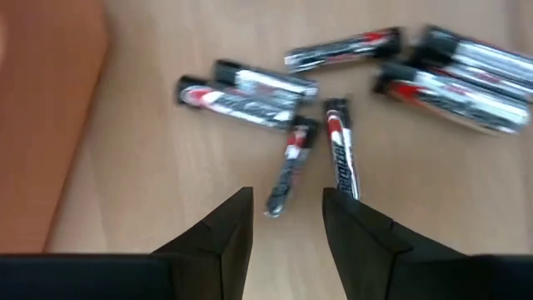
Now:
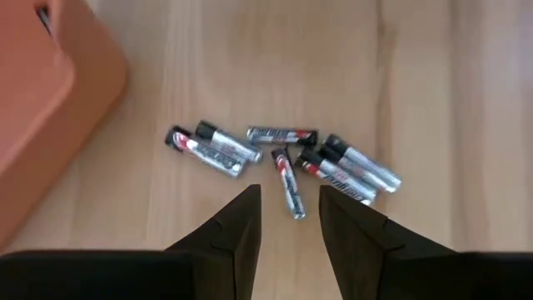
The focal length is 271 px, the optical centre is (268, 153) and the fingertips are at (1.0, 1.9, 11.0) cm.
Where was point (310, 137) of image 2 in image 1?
[389, 39]
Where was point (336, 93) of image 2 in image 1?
out of view
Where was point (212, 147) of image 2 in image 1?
[241, 95]
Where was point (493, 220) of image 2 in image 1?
out of view
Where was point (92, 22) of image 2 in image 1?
out of view
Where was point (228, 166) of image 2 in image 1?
[268, 117]
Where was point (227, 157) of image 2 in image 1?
[264, 105]
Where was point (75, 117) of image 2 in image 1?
[44, 90]
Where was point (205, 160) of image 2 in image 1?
[233, 115]
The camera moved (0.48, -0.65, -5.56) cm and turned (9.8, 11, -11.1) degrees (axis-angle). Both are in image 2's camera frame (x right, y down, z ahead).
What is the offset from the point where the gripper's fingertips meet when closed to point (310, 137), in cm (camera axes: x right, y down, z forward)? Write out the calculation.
Same point in image 1: (389, 39)
Lens distortion: small
Without the rotation = (389, 39) rotated by (-9.8, -11, 11.1) degrees = (340, 113)
Disparity in x = 340 - 310 = 30 px
Pixels from centre = 340 - 268 = 72 px
Depth = (focal length * move right - pixels from centre * move ahead) / disparity = (271 * 0.48 - 72 * (-5.56)) / 30 = (130.08 - (-400.32)) / 30 = 530.4 / 30 = 17.7 cm
Right of the camera = (x - centre x) * depth / focal length = (310 - 268) * 17.7 / 271 = 2.7 cm
Down from the camera = (y - centre y) * depth / focal length = (137 - 153) * 17.7 / 271 = -1.0 cm
Offset = (right, down, depth) - fingertips = (2.7, -1.0, 17.7) - (1.0, 1.9, 11.0) = (1.7, -2.9, 6.7) cm
Between the fingers? no
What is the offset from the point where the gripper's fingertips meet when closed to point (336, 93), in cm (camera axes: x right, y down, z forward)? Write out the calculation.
Same point in image 1: out of view, so can't triangulate
Depth: about 18.0 cm
Right of the camera = (x - centre x) * depth / focal length = (336 - 268) * 18.0 / 271 = 4.5 cm
Down from the camera = (y - centre y) * depth / focal length = (93 - 153) * 18.0 / 271 = -4.0 cm
Offset = (right, down, depth) - fingertips = (4.5, -4.0, 18.0) - (1.0, 1.9, 11.0) = (3.5, -5.9, 7.0) cm
Between the fingers? no
